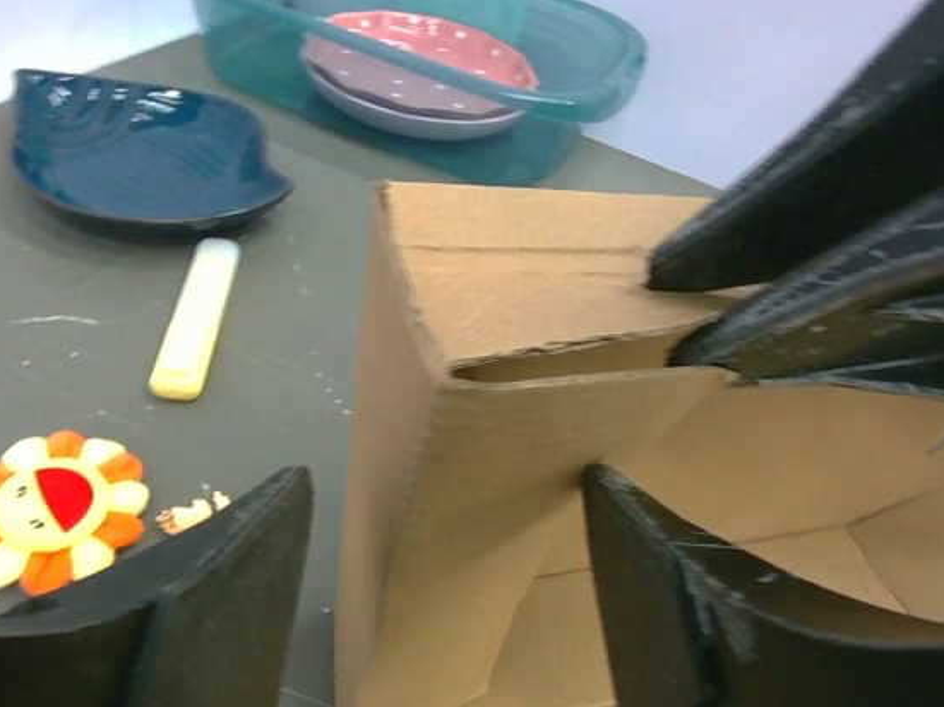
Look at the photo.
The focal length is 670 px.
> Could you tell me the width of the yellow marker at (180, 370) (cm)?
About 2 centimeters.
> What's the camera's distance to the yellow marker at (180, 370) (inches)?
About 12 inches.
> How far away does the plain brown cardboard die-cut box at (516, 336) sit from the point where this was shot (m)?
About 0.12 meters.
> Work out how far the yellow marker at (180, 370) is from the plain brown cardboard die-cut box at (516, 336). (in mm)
About 241 millimeters.
